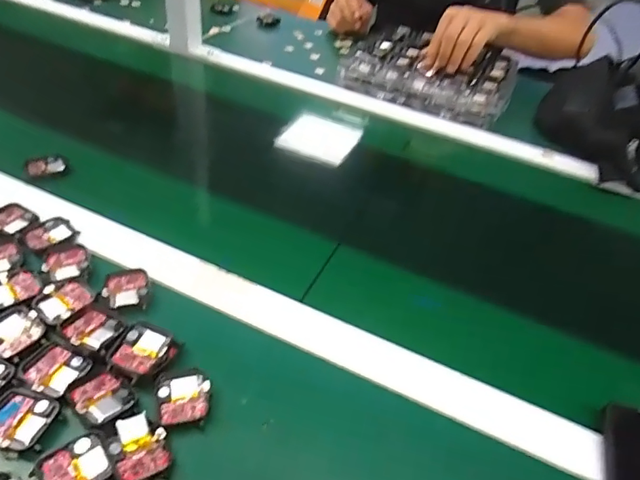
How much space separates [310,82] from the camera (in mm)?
805

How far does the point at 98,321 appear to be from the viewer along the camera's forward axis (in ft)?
1.276

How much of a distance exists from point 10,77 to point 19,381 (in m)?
1.086

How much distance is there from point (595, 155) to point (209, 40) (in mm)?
695

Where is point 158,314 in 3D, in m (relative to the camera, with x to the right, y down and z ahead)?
(-0.135, 0.062, 0.408)

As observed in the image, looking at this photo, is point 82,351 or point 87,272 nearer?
point 82,351

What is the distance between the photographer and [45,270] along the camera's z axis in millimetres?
428

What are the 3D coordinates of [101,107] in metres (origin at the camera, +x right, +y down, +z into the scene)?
(-0.603, -0.366, 1.344)

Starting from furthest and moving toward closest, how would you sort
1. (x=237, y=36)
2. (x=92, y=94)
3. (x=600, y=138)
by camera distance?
(x=92, y=94)
(x=237, y=36)
(x=600, y=138)

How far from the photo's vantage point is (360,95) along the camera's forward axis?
2.571 ft

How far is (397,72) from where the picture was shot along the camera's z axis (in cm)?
80.4

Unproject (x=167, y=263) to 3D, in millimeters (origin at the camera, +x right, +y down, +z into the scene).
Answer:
(-145, 22, 463)

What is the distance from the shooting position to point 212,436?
0.349m

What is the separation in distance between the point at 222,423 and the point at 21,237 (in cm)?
27.1

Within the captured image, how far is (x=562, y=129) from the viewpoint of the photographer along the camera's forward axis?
713 mm

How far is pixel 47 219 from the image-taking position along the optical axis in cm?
47.5

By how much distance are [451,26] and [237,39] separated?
407 millimetres

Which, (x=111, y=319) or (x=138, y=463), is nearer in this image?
(x=138, y=463)

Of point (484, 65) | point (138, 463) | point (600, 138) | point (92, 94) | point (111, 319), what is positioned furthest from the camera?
point (92, 94)

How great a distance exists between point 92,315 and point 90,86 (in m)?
1.093

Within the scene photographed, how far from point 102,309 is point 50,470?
12.8cm

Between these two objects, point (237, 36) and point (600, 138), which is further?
point (237, 36)

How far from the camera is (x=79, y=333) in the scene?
14.74 inches
